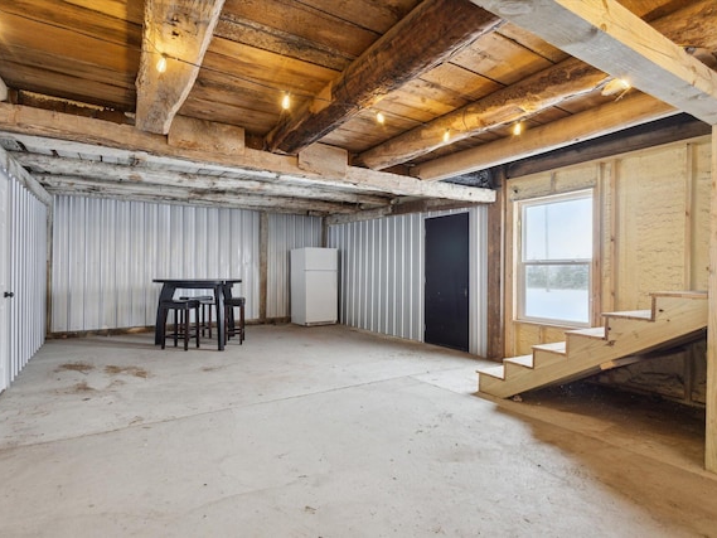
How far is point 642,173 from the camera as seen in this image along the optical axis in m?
3.78

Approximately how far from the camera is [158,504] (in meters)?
1.91

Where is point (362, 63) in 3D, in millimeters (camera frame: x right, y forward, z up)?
(18, 2097, 1108)

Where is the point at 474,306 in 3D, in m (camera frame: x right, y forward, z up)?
(1.59, 5.41, -0.52)

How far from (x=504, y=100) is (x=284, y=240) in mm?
6286

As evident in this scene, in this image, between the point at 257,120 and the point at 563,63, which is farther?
the point at 257,120

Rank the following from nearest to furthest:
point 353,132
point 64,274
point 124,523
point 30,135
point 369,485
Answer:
point 124,523
point 369,485
point 30,135
point 353,132
point 64,274

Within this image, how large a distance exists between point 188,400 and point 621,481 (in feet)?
10.6

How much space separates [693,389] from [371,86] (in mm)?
3771

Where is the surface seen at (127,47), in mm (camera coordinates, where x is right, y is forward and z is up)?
(-1209, 2003, 1161)

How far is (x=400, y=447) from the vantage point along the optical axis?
257 cm

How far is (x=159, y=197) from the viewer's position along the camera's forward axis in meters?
6.41

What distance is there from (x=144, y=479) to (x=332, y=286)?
5.96 metres

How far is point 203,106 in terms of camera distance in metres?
2.81

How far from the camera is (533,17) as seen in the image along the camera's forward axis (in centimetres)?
133

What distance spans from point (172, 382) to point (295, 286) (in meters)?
4.26

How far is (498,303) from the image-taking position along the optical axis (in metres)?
5.06

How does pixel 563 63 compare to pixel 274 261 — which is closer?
pixel 563 63

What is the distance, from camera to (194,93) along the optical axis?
2580 millimetres

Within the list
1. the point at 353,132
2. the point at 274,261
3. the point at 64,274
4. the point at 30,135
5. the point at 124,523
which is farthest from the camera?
the point at 274,261

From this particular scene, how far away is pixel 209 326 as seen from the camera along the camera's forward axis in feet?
20.2

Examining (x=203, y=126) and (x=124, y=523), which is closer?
(x=124, y=523)

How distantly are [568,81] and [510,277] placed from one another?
9.96 ft
